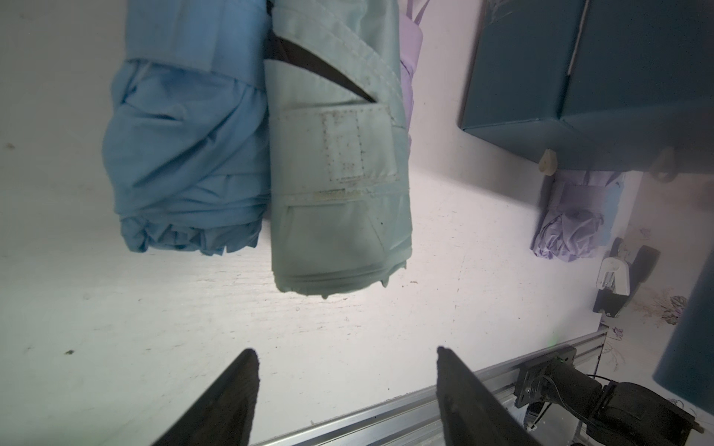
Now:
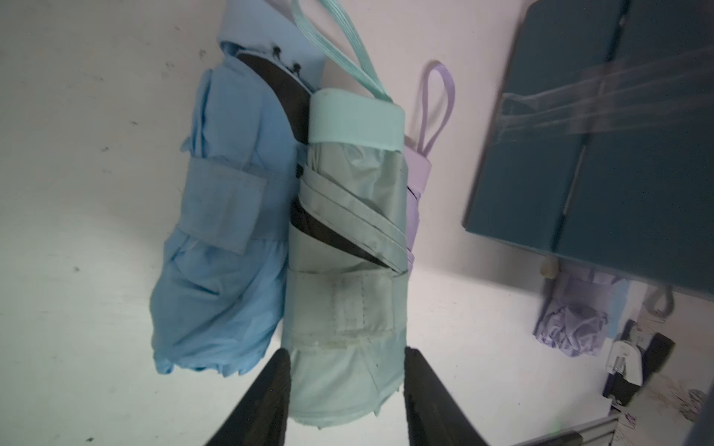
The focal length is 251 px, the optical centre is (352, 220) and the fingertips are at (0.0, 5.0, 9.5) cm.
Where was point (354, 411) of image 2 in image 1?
[361, 275]
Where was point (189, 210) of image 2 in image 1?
[135, 30]
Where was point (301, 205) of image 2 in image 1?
[276, 34]
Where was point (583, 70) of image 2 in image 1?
out of view
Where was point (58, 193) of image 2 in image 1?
out of view
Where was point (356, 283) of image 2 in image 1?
[350, 119]
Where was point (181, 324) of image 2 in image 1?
[140, 159]
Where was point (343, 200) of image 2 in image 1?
[326, 21]
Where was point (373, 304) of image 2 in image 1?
[372, 146]
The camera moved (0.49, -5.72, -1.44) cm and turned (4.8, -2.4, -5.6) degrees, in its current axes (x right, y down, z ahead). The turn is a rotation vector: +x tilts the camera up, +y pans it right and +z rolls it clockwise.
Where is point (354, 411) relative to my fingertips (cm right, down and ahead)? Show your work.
Match in image 1: (361, 275)
Lens distortion: small
With the camera's turn undone = (361, 275) rotated by (-4.8, 2.4, 5.6) degrees = (365, 299)
Shift in y = 299 - 411 = -112 px
Pixels from centre = 299 - 220 = 79 px
Depth = (focal length × move down - pixels from centre × move ahead) / shift = (251 × (-5.72) - 79 × (-1.44)) / (-112) = (-1435.72 - (-113.76)) / (-112) = -1321.96 / (-112) = 11.8 cm
Right of the camera ≈ 0.1 cm
Down from the camera ≈ 8.5 cm
Offset = (right, down, depth) - fingertips = (0.1, 8.5, 11.8) - (0.0, 5.0, 9.5) = (0.1, 3.5, 2.3) cm
Between the fingers? no
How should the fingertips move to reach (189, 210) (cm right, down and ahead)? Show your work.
Match in image 1: (135, 30)
Lens distortion: small
With the camera's turn undone = (135, 30) rotated by (-4.8, 2.4, 5.6) degrees = (181, 49)
Shift in y = 49 - 210 = -161 px
Pixels from centre = 49 - 220 = -171 px
Depth = (focal length × move down - pixels from centre × move ahead) / shift = (251 × (-5.72) - (-171) × (-1.44)) / (-161) = (-1435.72 - 246.24) / (-161) = -1681.96 / (-161) = 10.4 cm
Right of the camera = (x - centre x) × depth / focal length = (189 - 352) × 10.4 / 251 = -6.8 cm
Down from the camera = (y - centre y) × depth / focal length = (210 - 220) × 10.4 / 251 = -0.4 cm
Offset = (right, down, depth) - fingertips = (-6.8, -0.4, 10.4) - (0.0, 5.0, 9.5) = (-6.8, -5.4, 0.9) cm
Between the fingers? no
